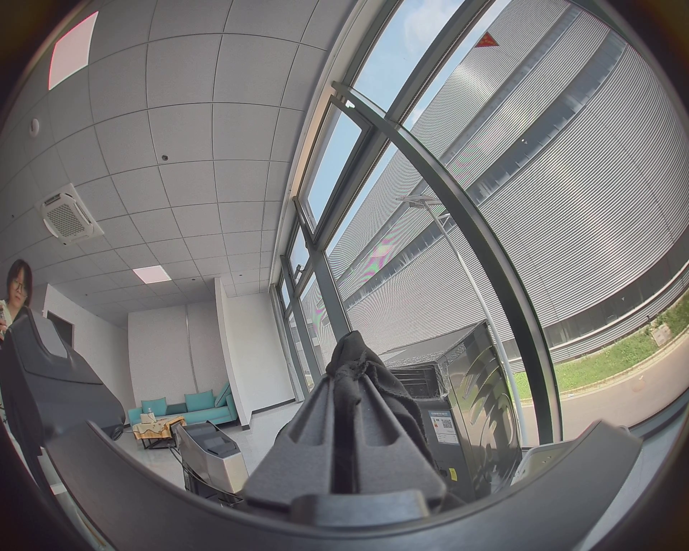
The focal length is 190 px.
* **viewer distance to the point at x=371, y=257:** 1.451 metres.
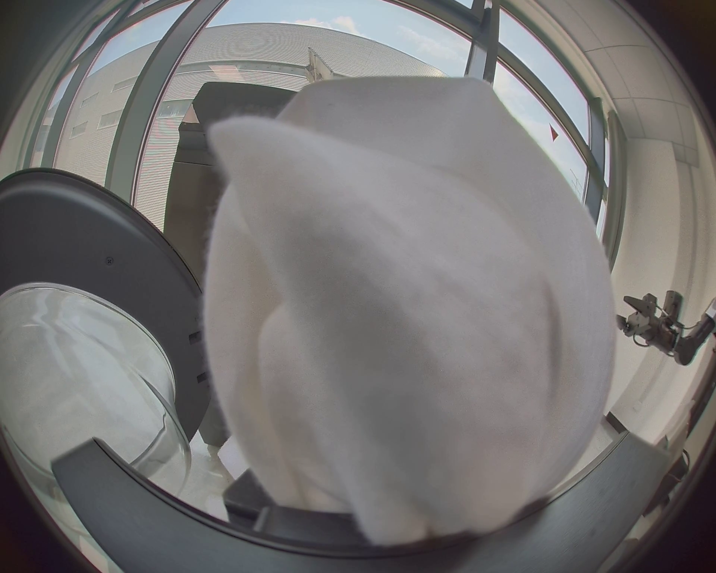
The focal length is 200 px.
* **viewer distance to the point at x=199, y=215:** 0.211 metres.
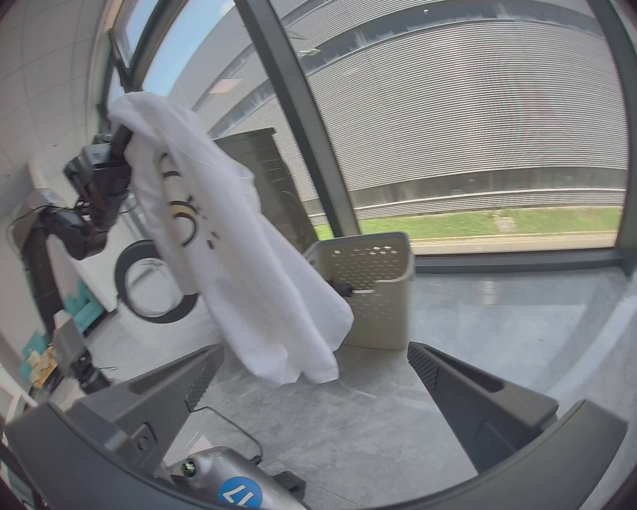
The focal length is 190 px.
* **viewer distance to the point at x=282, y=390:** 0.663 metres.
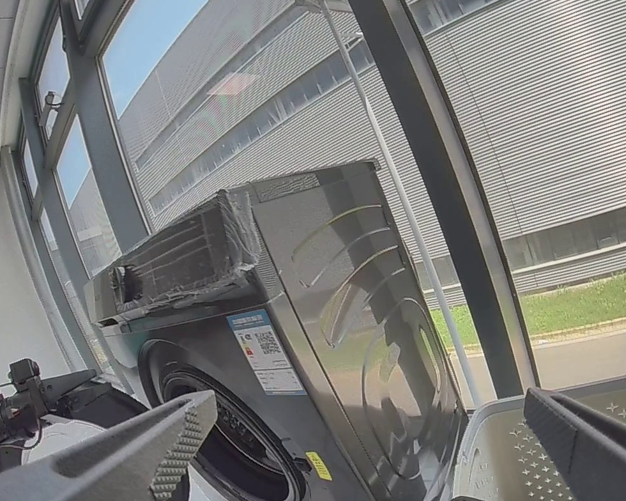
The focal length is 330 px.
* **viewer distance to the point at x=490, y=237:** 0.638 metres.
